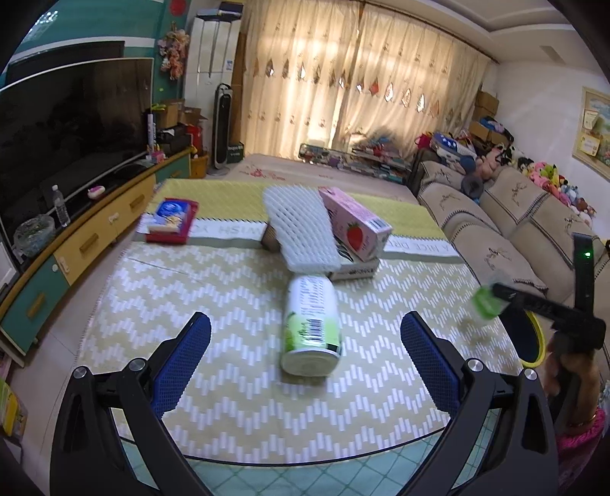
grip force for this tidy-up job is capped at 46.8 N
600 cm — is the spot at column 400, row 140 closer than that to the camera? Return a boolean.
true
farther from camera: the spot at column 413, row 317 or the spot at column 276, row 361?
the spot at column 276, row 361
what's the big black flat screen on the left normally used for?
it's used for watching shows and videos.
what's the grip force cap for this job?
46.8 N
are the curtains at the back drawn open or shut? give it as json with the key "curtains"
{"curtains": "shut"}
Please determine how far apart the spot at column 456, row 128 and the spot at column 311, row 324 are. A rough figure will do.
309 cm
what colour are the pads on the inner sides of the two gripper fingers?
dark blue
